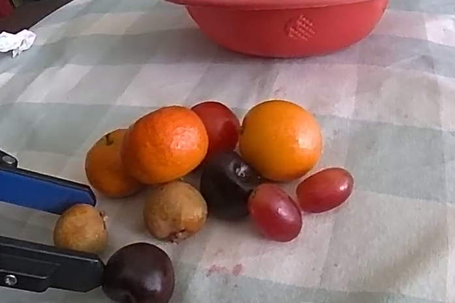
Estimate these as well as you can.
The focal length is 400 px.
Query: If the wrist rolled 180 degrees so the camera is upside down, would the white tissue show up to the right or left of the red tomato @ (221, 121)?
Result: Right.
Query: Scanning the image left to right, which of the white tissue or the red tomato @ (221, 121) would the arm reach last?
Result: The red tomato.
Query: Rebuilding this photo as paper cutout layers, should the red tomato @ (221, 121) be placed in front of the white tissue?
Result: Yes.
Query: If the white tissue were moved to exactly where the red tomato @ (221, 121) is, would it look smaller in the photo?
Result: No.
Query: Turn the image a quarter turn counterclockwise. Which of the orange @ (278, 142) or the white tissue would then be further right?
Result: The orange.
Query: Reading the picture as a north-up map, is the red tomato @ (221, 121) further south than the white tissue?
Result: Yes.
